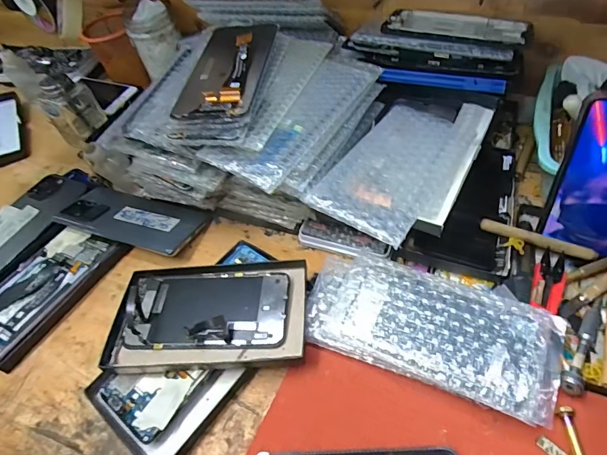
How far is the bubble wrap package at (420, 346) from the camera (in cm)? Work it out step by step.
Edges: (313, 286), (560, 379)
True size ≈ 21.9 cm
Apparent size = √((560 − 313)² + (379 − 286)²) = 264 px
Focal length ≈ 400 px
Distance = focal length × true size ÷ apparent size = 400 × 21.9 ÷ 264 = 33.2 cm
